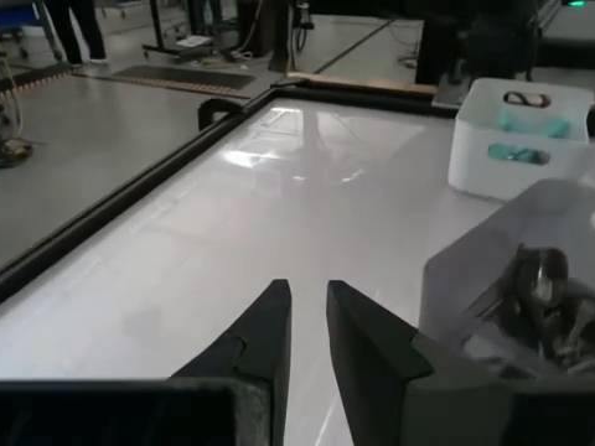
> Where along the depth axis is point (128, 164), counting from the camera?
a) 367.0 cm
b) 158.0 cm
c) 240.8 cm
c
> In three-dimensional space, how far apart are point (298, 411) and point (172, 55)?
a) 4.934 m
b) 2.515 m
a
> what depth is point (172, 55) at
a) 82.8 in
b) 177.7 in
b
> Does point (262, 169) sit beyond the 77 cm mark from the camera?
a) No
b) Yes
a
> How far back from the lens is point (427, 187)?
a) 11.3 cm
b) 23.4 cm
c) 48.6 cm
c
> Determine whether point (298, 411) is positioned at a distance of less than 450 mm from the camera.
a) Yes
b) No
a
